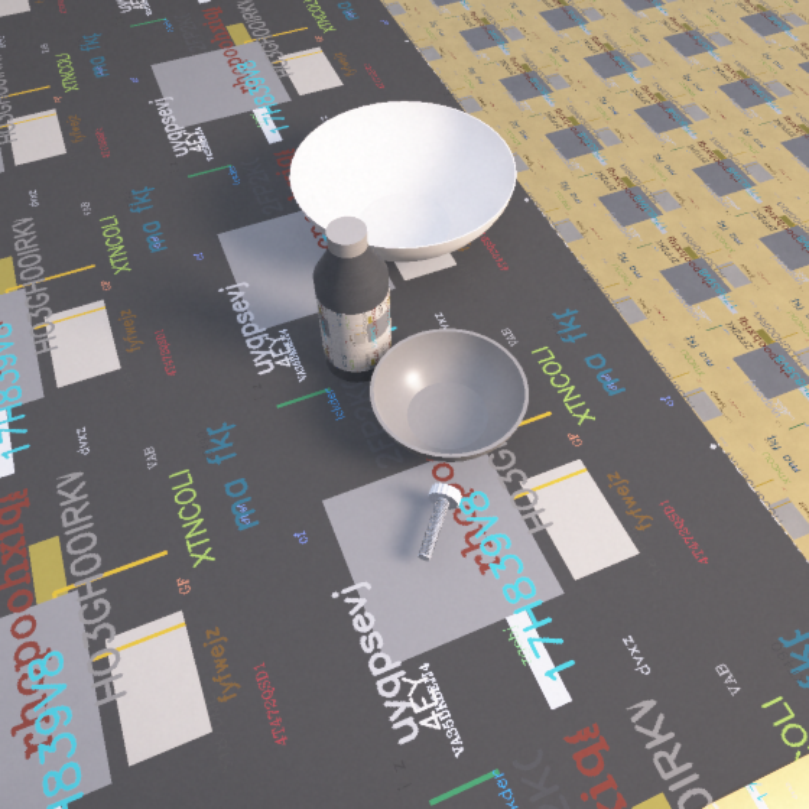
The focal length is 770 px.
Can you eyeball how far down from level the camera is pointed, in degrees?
55°

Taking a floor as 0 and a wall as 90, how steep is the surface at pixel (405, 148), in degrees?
46°

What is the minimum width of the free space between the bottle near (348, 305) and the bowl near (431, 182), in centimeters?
4 centimeters

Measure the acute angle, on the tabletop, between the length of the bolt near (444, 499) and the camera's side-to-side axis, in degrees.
72°

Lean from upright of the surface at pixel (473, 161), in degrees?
41°

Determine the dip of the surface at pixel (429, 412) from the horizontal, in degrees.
0°

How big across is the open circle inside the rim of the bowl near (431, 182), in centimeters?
21 centimeters

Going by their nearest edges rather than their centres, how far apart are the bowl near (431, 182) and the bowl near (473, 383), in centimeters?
7 centimeters

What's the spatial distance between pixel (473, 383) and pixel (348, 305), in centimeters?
13 centimeters

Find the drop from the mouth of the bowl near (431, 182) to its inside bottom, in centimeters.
7 centimeters

